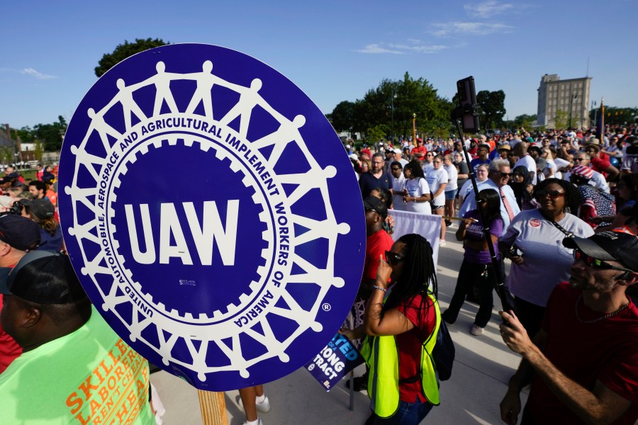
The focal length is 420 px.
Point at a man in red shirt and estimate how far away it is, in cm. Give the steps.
Location: (370, 265)
Edge pixels: (354, 389), (378, 199)
Size in the image = sqrt((378 - 354)^2 + (389 - 199)^2) = 192 px
Real size ≈ 130.5 cm
Distance = focal length * real size / size in the image = 420 * 130.5 / 192 = 285.5 cm
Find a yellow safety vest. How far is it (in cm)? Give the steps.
Location: (389, 370)
Edge pixels: (372, 409), (439, 309)
Size in the image = sqrt((439 - 372)^2 + (409 - 309)^2) = 120 px
Real size ≈ 56.8 cm
Distance = focal length * real size / size in the image = 420 * 56.8 / 120 = 198.8 cm
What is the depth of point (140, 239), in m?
1.044
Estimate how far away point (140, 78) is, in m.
0.978
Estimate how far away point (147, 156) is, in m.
1.001
